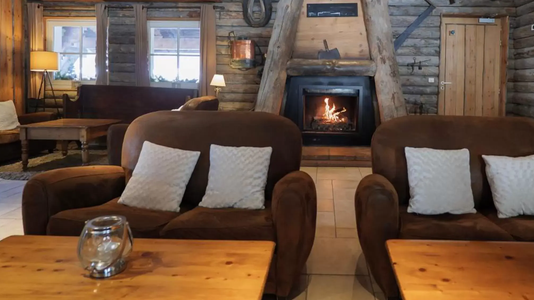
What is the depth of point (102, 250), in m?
1.120
